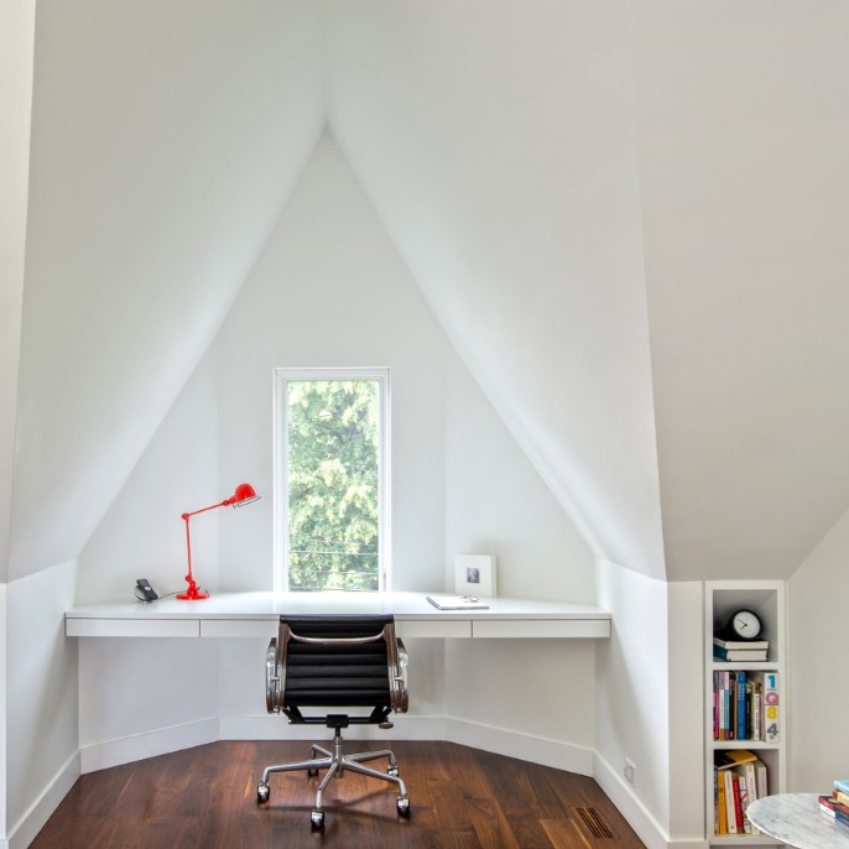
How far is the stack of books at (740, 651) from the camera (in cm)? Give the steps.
Edges: (712, 649), (768, 652)
True size: about 21.1 cm
Size in pixels = sqrt((768 - 712)^2 + (652 - 649)^2) = 56 px
Focal length: about 850 px
Distance = focal length * true size / size in pixels = 850 * 21.1 / 56 = 320.3 cm
